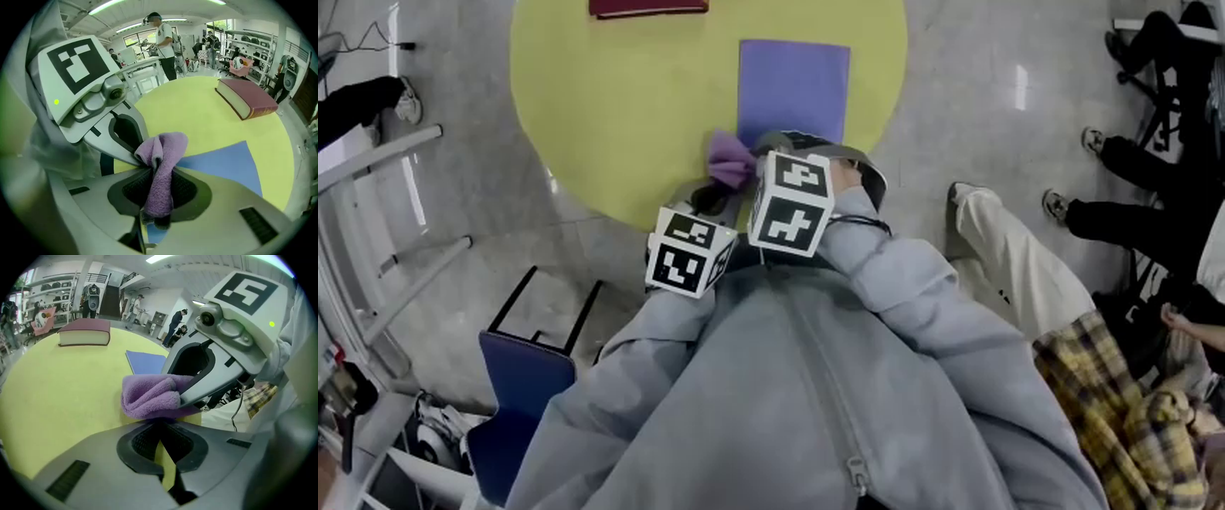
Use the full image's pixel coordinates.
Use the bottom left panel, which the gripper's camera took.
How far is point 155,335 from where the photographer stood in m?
3.83

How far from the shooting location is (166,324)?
3440 millimetres

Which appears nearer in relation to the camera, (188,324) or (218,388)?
(218,388)

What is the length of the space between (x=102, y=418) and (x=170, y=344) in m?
4.07

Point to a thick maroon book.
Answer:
(84, 332)

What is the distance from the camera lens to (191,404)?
0.11m

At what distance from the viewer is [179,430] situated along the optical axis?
54mm

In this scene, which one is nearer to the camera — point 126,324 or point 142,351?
point 142,351

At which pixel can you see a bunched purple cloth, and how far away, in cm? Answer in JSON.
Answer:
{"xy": [149, 397], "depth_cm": 9.9}

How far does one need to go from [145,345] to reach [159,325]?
14.031 feet

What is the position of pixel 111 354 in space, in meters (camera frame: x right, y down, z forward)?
(-0.125, -0.068, 0.170)

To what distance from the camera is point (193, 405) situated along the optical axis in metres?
0.11

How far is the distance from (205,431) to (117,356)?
0.22 meters

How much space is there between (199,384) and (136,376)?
3.52 inches

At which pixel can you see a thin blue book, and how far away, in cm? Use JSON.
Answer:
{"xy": [147, 361], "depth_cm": 21.3}

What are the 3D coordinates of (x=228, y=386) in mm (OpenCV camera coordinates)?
(95, 7, 81)

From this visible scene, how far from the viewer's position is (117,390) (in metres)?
0.11

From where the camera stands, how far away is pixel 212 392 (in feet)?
0.29

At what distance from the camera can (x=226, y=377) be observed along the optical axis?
0.08 meters
